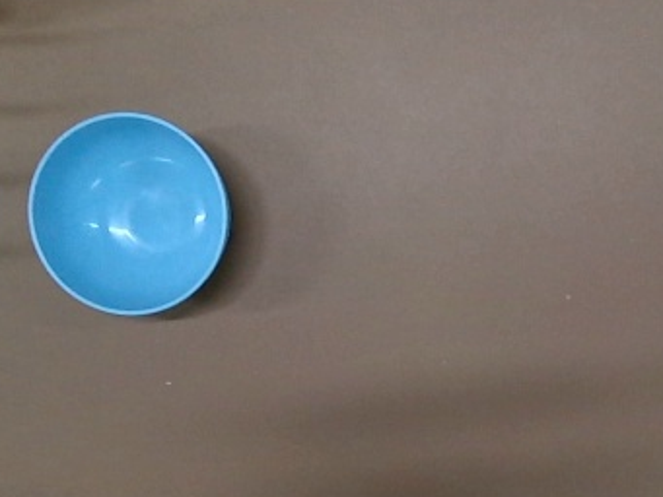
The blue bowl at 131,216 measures 5.2 inches across.
